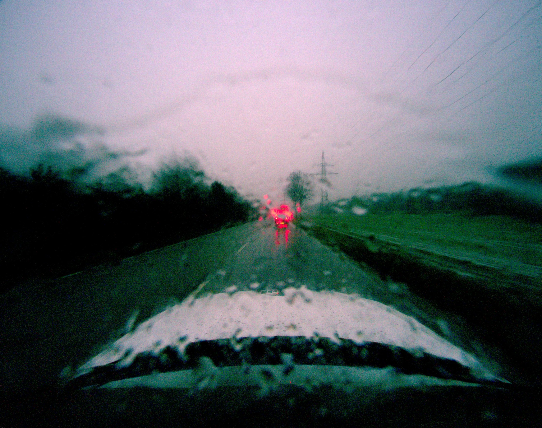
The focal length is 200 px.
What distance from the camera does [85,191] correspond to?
440 inches

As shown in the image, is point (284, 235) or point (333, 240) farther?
point (284, 235)

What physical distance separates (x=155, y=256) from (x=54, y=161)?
8935 mm

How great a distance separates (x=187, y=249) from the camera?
31.0ft

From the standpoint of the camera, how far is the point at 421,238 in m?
22.5

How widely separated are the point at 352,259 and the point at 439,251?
13.4 m

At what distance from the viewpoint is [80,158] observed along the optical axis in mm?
11185

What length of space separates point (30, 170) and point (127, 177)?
890 cm

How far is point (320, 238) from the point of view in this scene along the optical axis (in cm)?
1246

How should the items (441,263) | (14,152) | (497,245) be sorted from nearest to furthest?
(14,152) < (441,263) < (497,245)

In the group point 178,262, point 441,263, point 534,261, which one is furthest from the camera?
point 534,261

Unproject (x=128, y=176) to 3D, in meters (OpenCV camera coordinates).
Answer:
(-13.31, -3.30, 18.46)

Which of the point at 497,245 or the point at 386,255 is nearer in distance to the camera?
the point at 386,255

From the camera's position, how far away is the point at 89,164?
434 inches

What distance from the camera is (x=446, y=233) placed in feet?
88.3

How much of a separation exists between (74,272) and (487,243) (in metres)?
28.3

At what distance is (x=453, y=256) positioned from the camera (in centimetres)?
1390

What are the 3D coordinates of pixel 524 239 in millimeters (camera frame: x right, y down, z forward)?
(25101, 2663, 20387)

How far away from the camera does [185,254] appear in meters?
8.02

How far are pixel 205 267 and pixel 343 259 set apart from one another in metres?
4.50

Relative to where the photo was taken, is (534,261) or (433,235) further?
(433,235)

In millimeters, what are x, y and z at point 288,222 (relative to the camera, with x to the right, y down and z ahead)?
(1574, 1049, 23070)

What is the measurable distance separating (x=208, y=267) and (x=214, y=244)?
4608 mm
